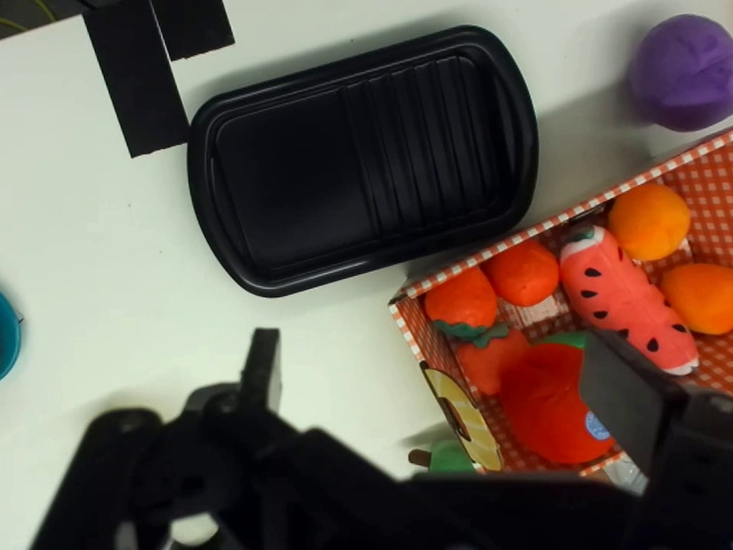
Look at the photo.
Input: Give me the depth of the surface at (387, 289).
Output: Around 47.1 cm.
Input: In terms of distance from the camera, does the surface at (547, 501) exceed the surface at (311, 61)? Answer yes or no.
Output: No
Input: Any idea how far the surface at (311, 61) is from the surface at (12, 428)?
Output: ~39.1 cm
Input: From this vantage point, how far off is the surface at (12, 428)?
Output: It's 45.3 cm away.
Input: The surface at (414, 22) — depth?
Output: It's 42.2 cm away.
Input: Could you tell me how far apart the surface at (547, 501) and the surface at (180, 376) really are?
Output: It's about 41.7 cm.
